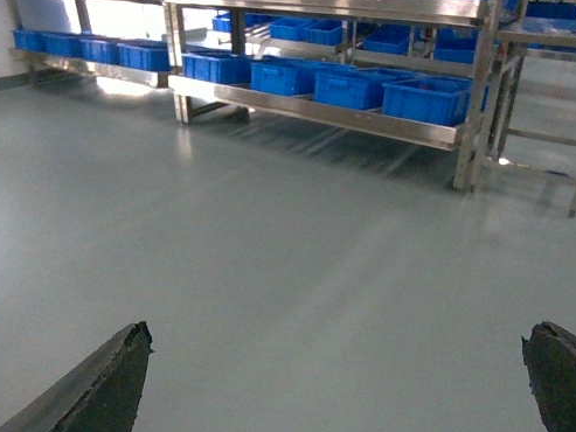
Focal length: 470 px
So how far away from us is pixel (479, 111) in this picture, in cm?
Estimated at 219.2 centimetres.
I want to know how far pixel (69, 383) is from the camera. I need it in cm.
Looks like 7.8 centimetres.
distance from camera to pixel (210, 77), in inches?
It's 112.5 inches away.
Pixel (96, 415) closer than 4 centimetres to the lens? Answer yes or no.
no
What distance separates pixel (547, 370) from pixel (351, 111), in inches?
Approximately 94.5 inches.
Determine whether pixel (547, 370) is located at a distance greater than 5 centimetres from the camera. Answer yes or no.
yes
